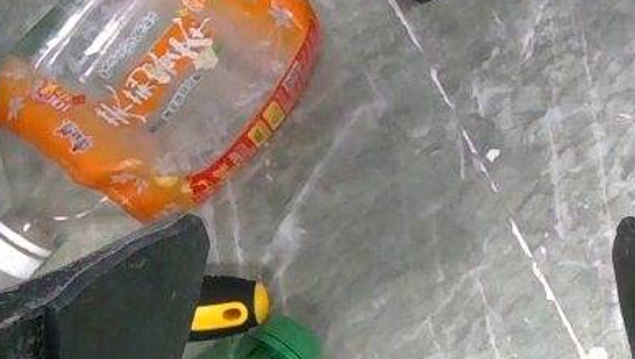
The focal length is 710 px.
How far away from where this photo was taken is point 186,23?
14.62 inches

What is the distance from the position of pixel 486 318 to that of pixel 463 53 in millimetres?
156

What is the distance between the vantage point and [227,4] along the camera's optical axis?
0.367m

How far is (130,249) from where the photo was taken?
12.5 cm

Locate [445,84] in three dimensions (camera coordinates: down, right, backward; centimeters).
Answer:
(-5.6, 7.6, -40.9)

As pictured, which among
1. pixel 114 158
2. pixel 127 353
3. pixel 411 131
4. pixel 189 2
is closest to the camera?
pixel 127 353

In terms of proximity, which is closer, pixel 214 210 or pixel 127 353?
pixel 127 353

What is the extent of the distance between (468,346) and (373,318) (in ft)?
0.170

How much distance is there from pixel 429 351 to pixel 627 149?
0.541ft

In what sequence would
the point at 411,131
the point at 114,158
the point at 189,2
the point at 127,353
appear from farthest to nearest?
the point at 411,131, the point at 189,2, the point at 114,158, the point at 127,353

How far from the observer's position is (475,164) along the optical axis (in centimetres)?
39.4

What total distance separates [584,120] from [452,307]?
0.137 m

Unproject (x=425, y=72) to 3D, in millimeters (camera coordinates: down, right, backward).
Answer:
(-63, 64, -412)

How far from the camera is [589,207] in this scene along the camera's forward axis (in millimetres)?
384

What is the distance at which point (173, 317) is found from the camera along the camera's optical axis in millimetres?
141

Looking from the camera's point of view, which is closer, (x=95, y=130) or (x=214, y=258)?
(x=95, y=130)

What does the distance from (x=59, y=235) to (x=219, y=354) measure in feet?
0.347

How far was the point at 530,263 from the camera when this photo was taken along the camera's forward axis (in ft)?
1.236

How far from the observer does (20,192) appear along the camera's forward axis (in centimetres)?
39.8

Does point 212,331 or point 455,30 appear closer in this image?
point 212,331

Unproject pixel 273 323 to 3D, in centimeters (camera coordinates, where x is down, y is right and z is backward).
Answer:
(6.9, -2.0, -35.1)

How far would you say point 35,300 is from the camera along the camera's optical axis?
0.339 feet

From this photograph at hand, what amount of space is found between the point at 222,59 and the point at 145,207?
0.082m
